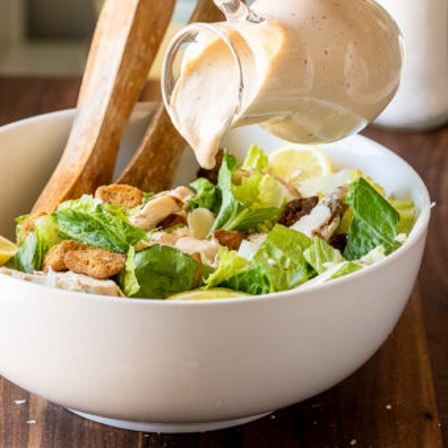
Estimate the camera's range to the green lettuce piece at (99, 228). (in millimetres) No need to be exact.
878 mm

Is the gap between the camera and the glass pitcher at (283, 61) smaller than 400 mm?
no

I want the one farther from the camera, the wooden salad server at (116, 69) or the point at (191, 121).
the wooden salad server at (116, 69)

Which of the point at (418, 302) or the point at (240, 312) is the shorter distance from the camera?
the point at (240, 312)

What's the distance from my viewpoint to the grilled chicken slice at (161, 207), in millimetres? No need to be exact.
910 mm

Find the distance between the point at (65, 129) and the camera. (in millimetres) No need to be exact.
1017 mm

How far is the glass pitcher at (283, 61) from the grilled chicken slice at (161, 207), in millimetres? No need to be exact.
151 mm

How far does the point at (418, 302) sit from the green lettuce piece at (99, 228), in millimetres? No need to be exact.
215 mm

